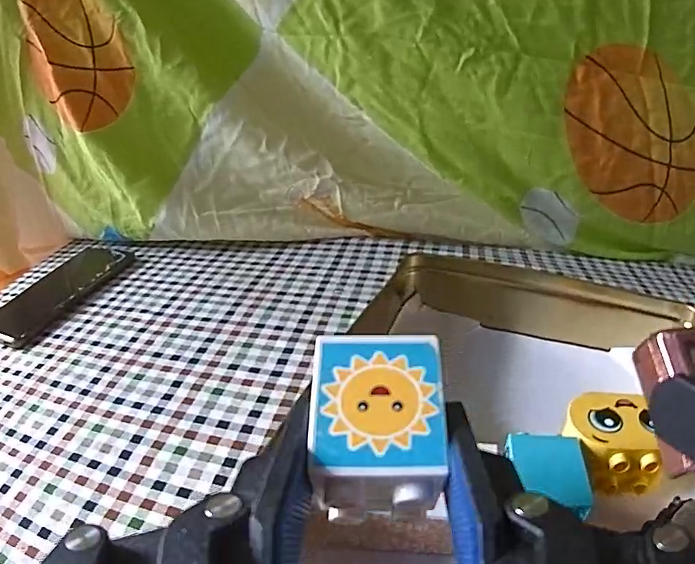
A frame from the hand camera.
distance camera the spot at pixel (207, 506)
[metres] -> 0.077 meters
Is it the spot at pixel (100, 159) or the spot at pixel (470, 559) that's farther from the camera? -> the spot at pixel (100, 159)
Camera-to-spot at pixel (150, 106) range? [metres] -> 0.377 meters
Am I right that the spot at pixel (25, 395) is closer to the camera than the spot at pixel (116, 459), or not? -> no
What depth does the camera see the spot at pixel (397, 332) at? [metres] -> 0.285 meters
